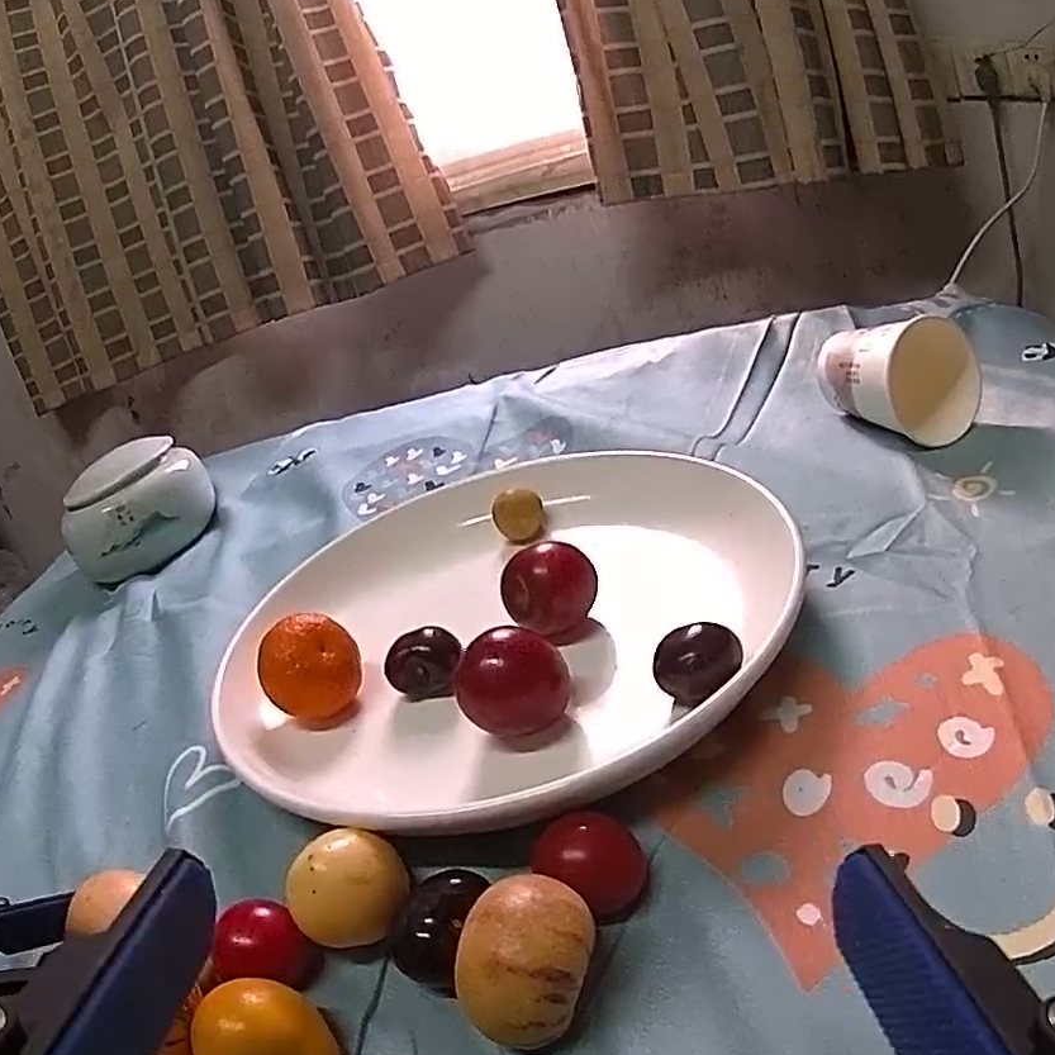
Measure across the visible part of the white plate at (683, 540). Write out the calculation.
Real span ~ 23.9 cm
Edge pixels: (219, 743), (803, 548)
Span in the image = sqrt((803 - 219)**2 + (743 - 548)**2) = 616 px
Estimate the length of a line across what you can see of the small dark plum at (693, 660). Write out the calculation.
Real span ~ 3.1 cm
Edge pixels: (659, 687), (731, 631)
Span in the image = sqrt((731 - 659)**2 + (687 - 631)**2) = 91 px
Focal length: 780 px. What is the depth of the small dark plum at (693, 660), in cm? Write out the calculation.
Depth = focal length * real span / span in the image = 780 * 3.1 / 91 = 26.6 cm
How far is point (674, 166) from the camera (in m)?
0.827
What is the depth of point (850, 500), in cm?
34.9
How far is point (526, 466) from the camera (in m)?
0.423
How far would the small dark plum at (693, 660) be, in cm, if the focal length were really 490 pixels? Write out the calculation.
Depth = focal length * real span / span in the image = 490 * 3.1 / 91 = 16.7 cm
